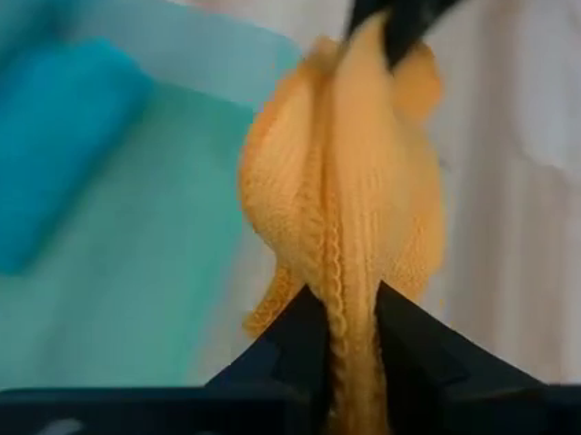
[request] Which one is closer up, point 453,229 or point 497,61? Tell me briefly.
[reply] Out of point 453,229 and point 497,61, closest to the camera is point 453,229.
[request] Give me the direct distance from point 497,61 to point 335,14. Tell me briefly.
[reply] The straight-line distance between point 497,61 and point 335,14 is 14.7 centimeters.
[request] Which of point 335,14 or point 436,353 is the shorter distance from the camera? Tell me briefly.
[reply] Of the two, point 335,14 and point 436,353, the one nearest the camera is point 436,353.
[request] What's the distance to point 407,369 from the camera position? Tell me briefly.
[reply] The distance from the camera to point 407,369 is 6.8 centimeters.
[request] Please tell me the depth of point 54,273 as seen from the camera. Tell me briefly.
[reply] Point 54,273 is at a depth of 26.2 centimeters.
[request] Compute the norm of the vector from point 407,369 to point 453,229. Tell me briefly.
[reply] The straight-line distance between point 407,369 and point 453,229 is 25.8 centimeters.
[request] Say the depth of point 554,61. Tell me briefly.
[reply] Point 554,61 is at a depth of 39.1 centimeters.
